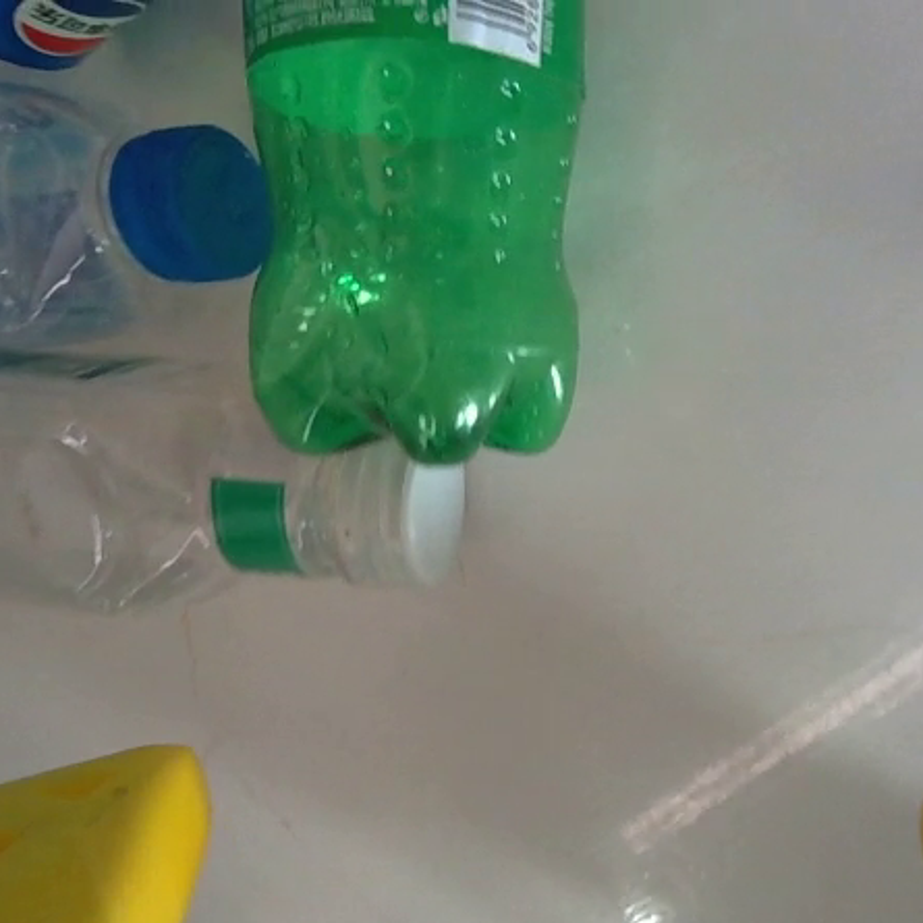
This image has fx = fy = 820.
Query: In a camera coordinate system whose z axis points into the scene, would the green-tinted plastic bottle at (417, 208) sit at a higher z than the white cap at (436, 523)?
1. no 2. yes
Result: 1
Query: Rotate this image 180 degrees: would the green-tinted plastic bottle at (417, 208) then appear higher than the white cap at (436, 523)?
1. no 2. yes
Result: 1
